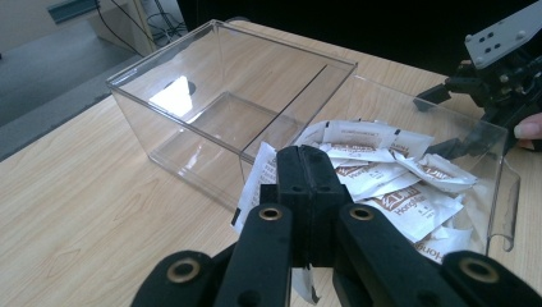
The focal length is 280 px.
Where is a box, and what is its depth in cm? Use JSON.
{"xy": [230, 90], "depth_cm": 41.6}
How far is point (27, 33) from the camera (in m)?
1.176
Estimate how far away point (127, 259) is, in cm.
25.9
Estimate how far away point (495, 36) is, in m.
0.263
